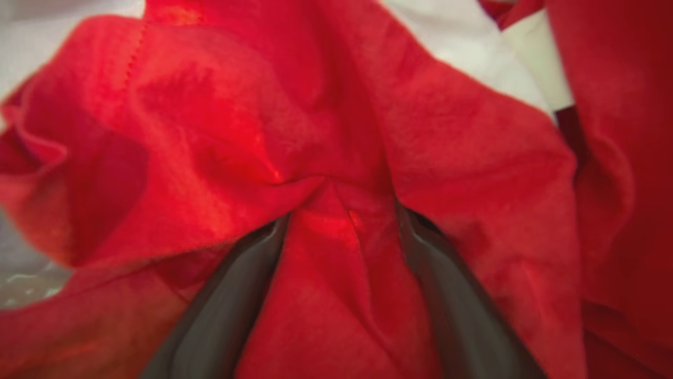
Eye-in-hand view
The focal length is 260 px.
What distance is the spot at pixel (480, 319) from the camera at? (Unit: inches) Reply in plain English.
2.3 inches or so.

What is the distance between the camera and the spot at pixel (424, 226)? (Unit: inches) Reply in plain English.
3.3 inches.

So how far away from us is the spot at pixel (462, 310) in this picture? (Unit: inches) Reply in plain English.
Roughly 2.4 inches from the viewpoint.

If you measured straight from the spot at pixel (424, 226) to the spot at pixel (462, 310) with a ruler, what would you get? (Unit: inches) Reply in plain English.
Approximately 1.1 inches.

